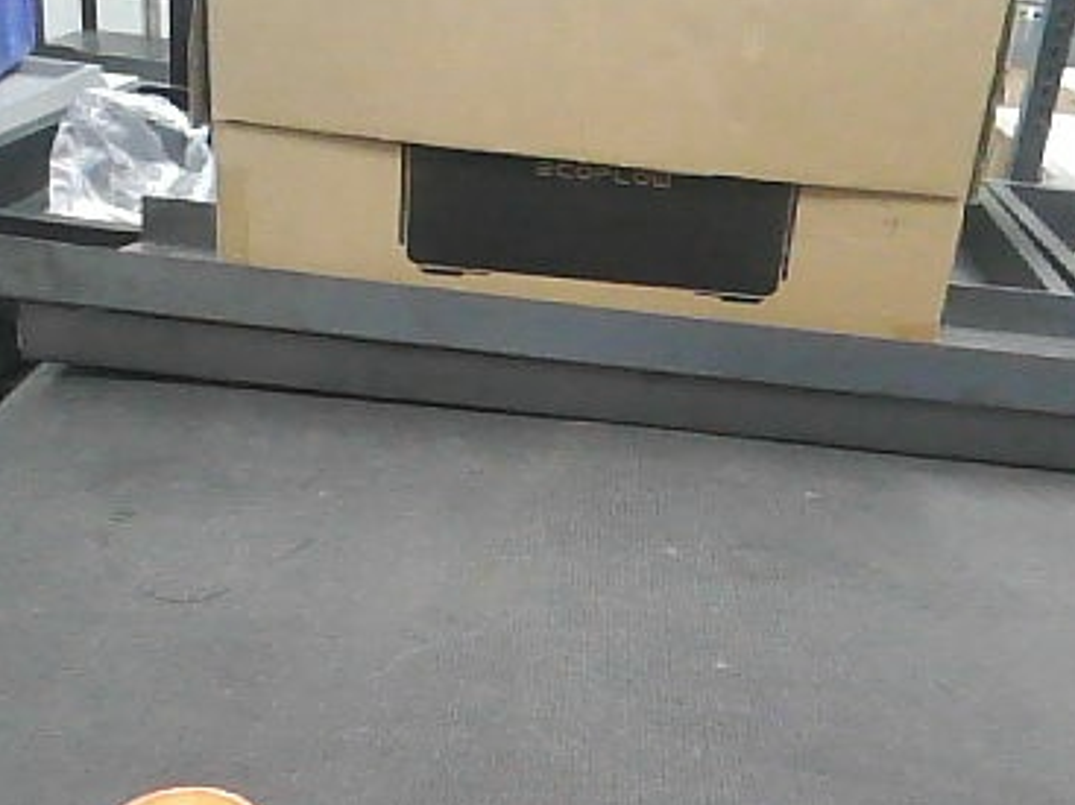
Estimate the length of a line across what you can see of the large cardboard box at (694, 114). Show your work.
Real span ~ 46.3 cm
Endpoints: (211, 65), (980, 143)
Span in pixels = sqrt((980 - 211)**2 + (143 - 65)**2) = 773 px
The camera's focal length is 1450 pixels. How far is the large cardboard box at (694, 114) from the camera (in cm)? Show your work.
Depth = focal length * real span / span in pixels = 1450 * 46.3 / 773 = 86.8 cm
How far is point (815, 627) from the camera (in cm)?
73.8
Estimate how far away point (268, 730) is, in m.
0.614
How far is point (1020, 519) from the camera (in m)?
0.879
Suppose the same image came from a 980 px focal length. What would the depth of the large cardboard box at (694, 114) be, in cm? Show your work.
Depth = focal length * real span / span in pixels = 980 * 46.3 / 773 = 58.7 cm
